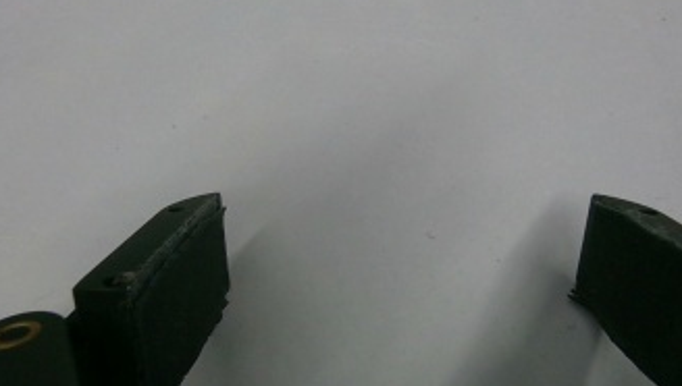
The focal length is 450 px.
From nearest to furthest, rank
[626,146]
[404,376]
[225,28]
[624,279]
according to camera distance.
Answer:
[624,279], [404,376], [626,146], [225,28]

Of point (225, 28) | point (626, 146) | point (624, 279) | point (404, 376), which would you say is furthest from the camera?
point (225, 28)

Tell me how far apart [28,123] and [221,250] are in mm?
88

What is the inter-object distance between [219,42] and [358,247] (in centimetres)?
8.3

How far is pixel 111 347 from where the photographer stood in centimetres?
6.4

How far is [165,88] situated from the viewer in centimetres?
14.0

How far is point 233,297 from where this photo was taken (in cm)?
11.1

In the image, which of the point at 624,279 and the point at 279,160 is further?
the point at 279,160

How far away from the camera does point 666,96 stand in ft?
0.421

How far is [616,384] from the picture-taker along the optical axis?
0.094 meters

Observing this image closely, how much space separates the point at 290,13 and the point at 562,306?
121 mm

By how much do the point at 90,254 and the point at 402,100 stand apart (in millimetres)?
93

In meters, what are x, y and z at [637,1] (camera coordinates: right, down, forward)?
(0.101, -0.065, 0.146)

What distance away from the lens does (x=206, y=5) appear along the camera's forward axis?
155 millimetres

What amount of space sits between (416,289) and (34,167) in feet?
0.361

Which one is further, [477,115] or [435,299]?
[477,115]

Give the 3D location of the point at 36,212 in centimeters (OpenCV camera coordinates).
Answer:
(-8.0, 0.5, 12.3)

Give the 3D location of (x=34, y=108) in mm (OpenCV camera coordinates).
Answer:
(-91, -25, 139)

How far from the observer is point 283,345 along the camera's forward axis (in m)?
0.105

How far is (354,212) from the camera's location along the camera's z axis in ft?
0.387

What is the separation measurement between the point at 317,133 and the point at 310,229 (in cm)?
2.9

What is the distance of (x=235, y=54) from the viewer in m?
0.144

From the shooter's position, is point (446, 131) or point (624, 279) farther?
point (446, 131)
